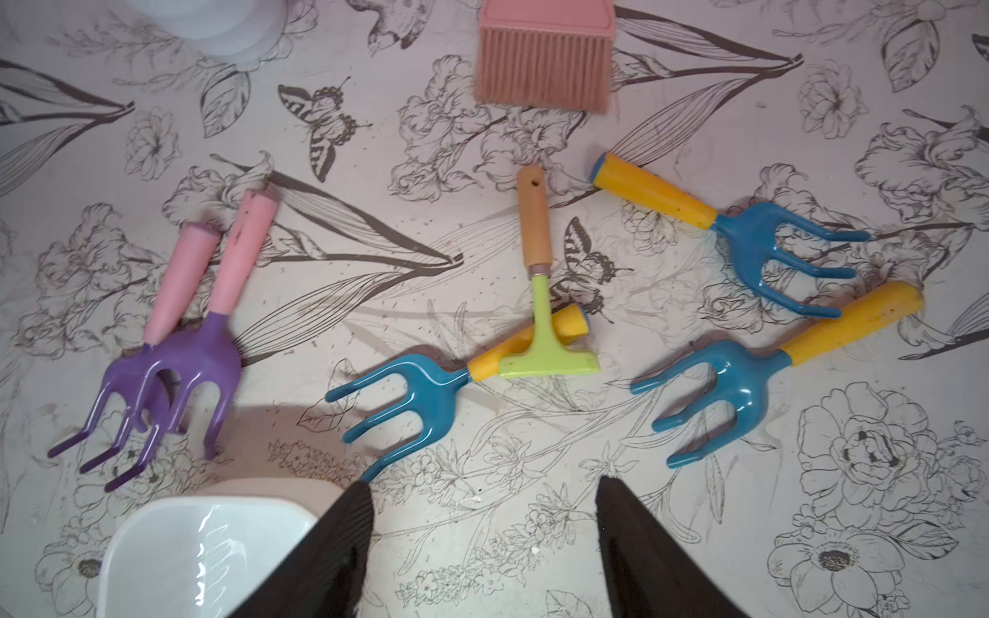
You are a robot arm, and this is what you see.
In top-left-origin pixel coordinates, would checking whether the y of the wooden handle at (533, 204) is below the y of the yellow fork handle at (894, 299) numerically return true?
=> Yes.
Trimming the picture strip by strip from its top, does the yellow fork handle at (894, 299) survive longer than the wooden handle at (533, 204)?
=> Yes.
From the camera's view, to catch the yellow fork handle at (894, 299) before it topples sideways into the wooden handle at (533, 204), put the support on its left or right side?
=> Left.
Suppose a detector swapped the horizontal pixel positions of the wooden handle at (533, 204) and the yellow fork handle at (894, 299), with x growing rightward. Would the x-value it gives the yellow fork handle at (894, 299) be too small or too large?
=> Too small.
